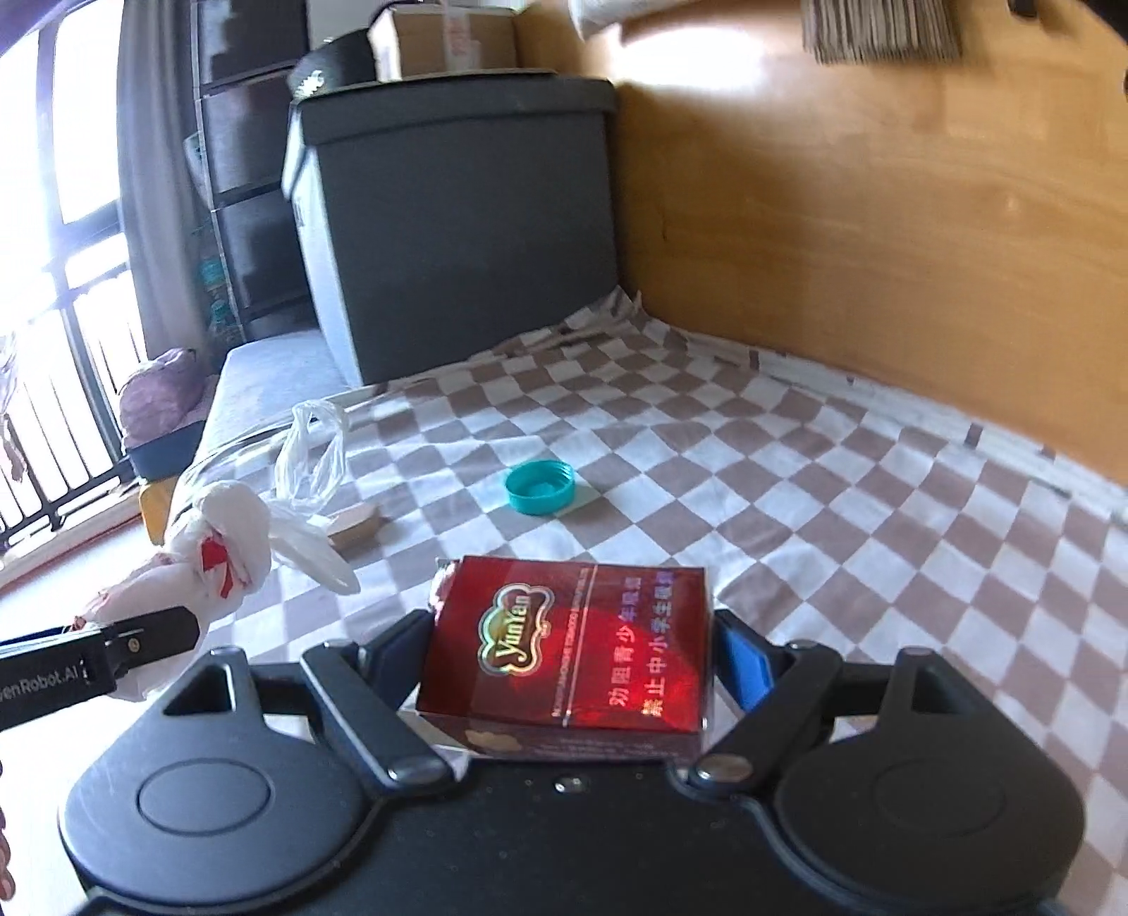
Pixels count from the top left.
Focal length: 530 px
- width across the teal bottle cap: 0.052 meters.
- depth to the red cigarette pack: 0.115 meters.
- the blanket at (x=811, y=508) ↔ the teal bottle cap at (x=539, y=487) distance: 0.189 meters.
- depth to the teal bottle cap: 0.374 meters.
